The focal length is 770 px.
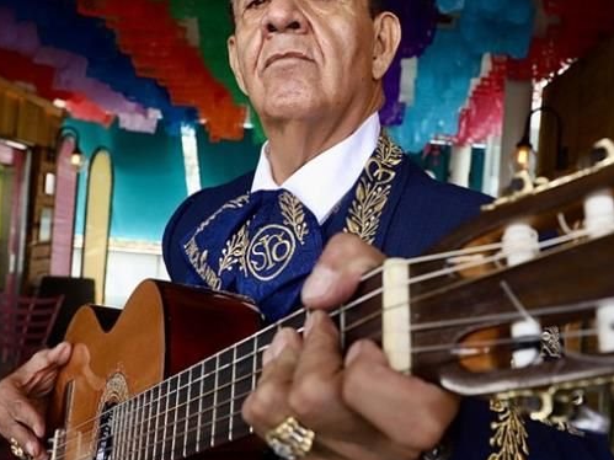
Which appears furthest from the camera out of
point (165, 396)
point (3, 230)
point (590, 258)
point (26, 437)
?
point (3, 230)

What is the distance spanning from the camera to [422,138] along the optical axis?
9949 mm

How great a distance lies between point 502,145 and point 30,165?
5989 mm

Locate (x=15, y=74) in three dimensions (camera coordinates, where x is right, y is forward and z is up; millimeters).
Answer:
(-2753, 7841, 1479)

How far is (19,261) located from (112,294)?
4013 millimetres

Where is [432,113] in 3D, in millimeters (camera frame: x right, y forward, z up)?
(1380, 8416, 1273)

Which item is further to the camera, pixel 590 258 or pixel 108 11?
pixel 108 11

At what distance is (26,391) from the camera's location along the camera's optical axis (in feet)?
5.82

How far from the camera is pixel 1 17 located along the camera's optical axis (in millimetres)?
6206

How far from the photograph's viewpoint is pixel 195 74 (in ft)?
25.4

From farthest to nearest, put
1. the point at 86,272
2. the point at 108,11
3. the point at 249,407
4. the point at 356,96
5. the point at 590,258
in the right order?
the point at 86,272 → the point at 108,11 → the point at 356,96 → the point at 249,407 → the point at 590,258

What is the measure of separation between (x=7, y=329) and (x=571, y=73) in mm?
5035

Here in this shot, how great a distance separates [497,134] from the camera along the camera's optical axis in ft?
32.2

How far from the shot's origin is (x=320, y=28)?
128 cm

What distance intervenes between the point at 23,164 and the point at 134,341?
950 cm

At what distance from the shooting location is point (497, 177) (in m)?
9.08

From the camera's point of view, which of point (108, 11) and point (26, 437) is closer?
point (26, 437)

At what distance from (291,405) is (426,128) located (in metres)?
8.88

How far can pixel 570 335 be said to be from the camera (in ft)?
1.90

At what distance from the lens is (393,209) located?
1166mm

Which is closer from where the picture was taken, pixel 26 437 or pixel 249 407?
pixel 249 407

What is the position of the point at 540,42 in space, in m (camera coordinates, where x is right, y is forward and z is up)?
(1.94, 6.29, 1.56)

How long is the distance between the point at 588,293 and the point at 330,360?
26 centimetres
